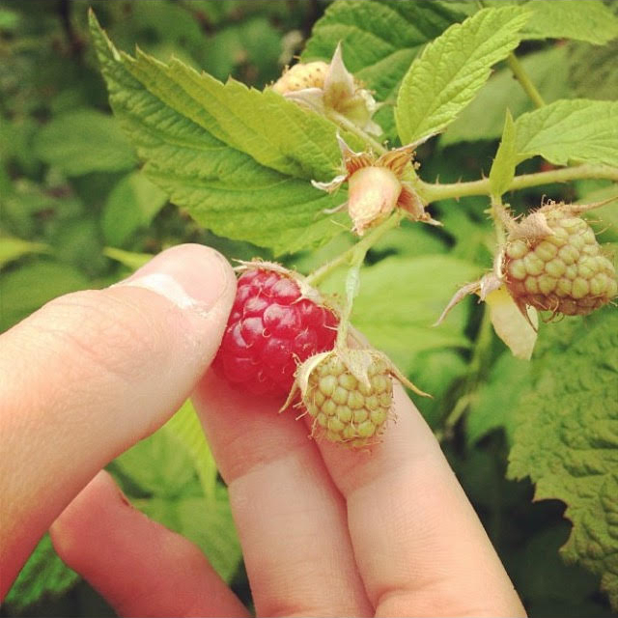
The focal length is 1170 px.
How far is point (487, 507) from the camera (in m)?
0.24
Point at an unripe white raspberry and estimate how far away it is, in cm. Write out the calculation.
Location: (559, 266)
Opposite edges: (507, 239), (615, 294)
Apparent size = √((615 − 507)² + (294 − 239)²) = 121 px
Actual size ≈ 1.6 cm
Distance = focal length × actual size / apparent size = 1170 × 1.6 / 121 = 15.5 cm
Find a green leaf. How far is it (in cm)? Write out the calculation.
Location: (226, 150)
Opposite edges: (91, 30), (340, 227)
Apparent size = √((340 − 91)² + (227 − 30)²) = 318 px
Actual size ≈ 4.9 cm
Distance = focal length × actual size / apparent size = 1170 × 4.9 / 318 = 18.0 cm
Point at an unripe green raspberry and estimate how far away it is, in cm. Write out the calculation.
Location: (347, 394)
Opposite edges: (289, 396), (426, 394)
Apparent size = √((426 − 289)² + (396 − 394)²) = 137 px
Actual size ≈ 1.9 cm
Distance = focal length × actual size / apparent size = 1170 × 1.9 / 137 = 16.2 cm
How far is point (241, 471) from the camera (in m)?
0.20
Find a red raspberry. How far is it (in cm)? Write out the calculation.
Location: (271, 333)
Opposite edges: (244, 389), (295, 282)
Apparent size = √((295 − 244)² + (389 − 282)²) = 119 px
Actual size ≈ 1.8 cm
Distance = focal length × actual size / apparent size = 1170 × 1.8 / 119 = 17.7 cm
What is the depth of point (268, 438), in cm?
20.1
